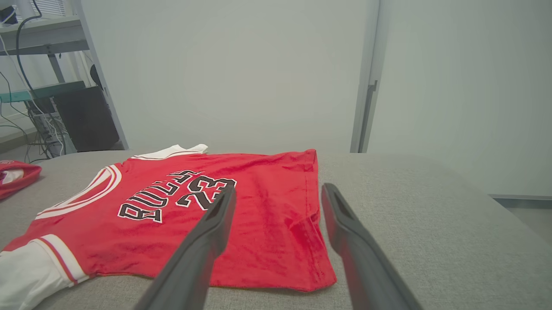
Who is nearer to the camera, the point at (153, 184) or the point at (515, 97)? point at (153, 184)
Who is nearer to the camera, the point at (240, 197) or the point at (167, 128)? point at (240, 197)
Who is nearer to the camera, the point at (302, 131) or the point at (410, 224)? point at (410, 224)
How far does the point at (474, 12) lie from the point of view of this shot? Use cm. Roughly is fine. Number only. 57
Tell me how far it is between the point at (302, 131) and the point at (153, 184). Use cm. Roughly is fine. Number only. 57
